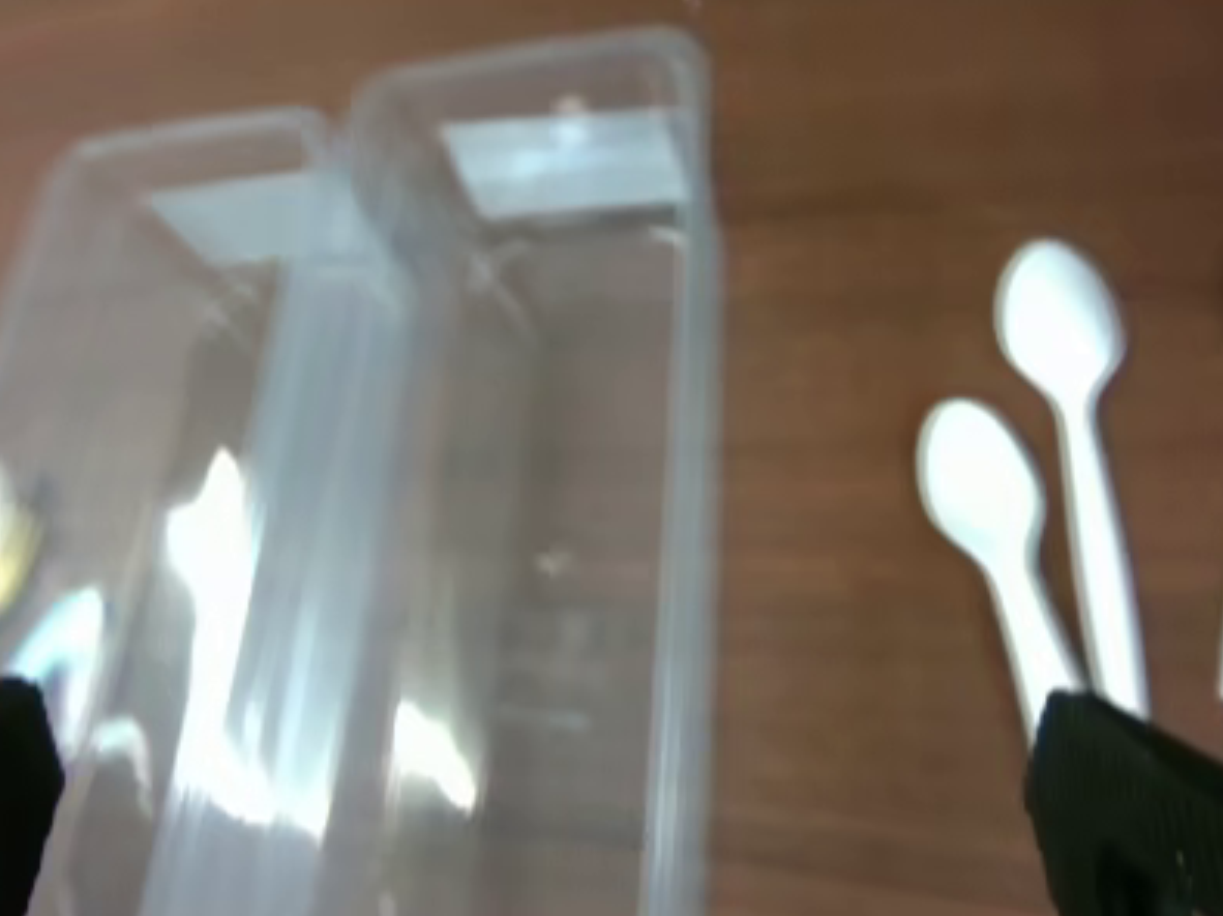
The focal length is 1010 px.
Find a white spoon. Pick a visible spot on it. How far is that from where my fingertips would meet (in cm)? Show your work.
Where the fingertips would meet: pixel (538, 732), depth ≈ 9.5 cm
White spoon: pixel (1056, 305), depth ≈ 35.4 cm
Ahead = object depth − fingertip depth = 35.4 − 9.5 = 25.9 cm
Right of the fingertips ≈ 18.3 cm
Down from the fingertips ≈ -5.5 cm
Straight-line distance = √(ahead² + right² + down²) = √(25.9² + 18.3² + (-5.5)²) = 32.2 cm
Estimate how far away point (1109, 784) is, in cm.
8.1
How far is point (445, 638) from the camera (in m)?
0.374
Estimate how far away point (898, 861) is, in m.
0.301
